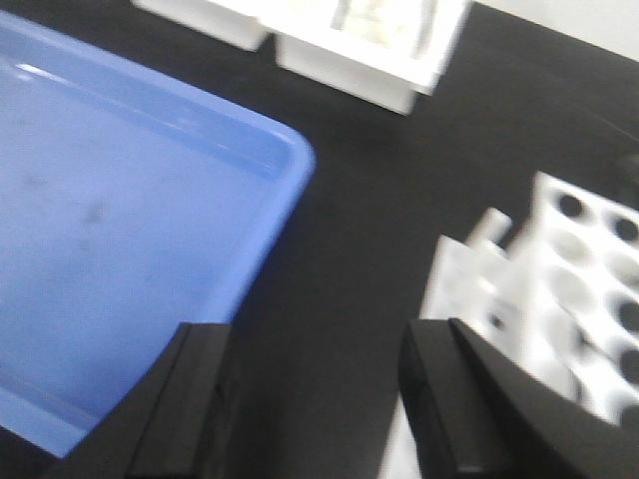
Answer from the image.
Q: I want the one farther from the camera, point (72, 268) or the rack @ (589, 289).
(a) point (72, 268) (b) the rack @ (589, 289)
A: (a)
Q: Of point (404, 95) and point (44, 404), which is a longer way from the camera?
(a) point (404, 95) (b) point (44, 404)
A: (a)
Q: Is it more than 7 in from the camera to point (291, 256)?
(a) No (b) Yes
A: (b)
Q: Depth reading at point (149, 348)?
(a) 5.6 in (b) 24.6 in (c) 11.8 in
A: (c)
